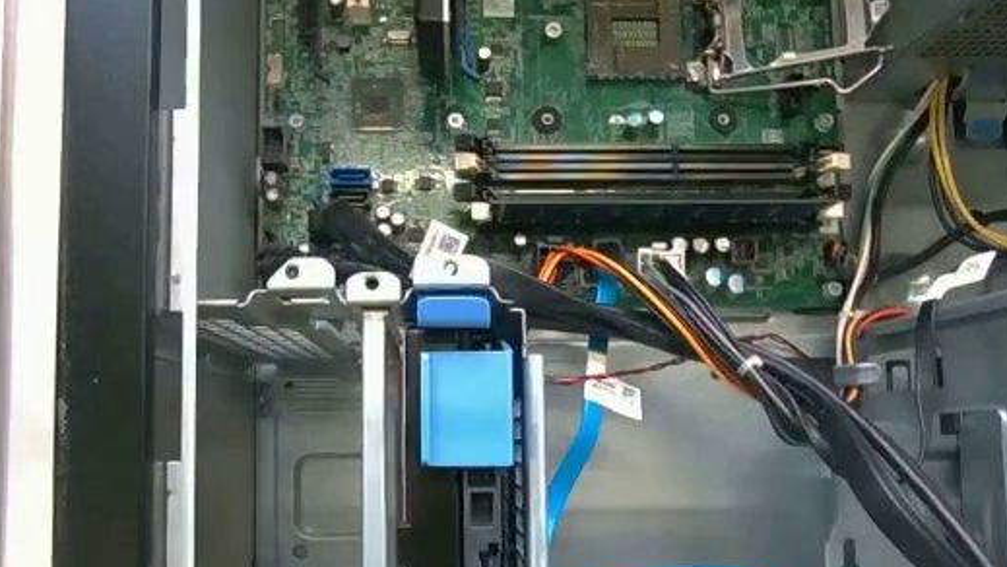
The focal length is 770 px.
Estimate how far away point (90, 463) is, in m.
0.155
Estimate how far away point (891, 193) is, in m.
0.332
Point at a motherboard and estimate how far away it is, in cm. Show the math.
Pixel: (487, 68)
Edge pixels: (266, 106), (837, 106)
Size in the image = 837 − 266 = 571 px
Actual size ≈ 24.1 cm
Depth = focal length × actual size ÷ size in the image = 770 × 24.1 ÷ 571 = 32.5 cm
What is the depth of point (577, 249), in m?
0.287
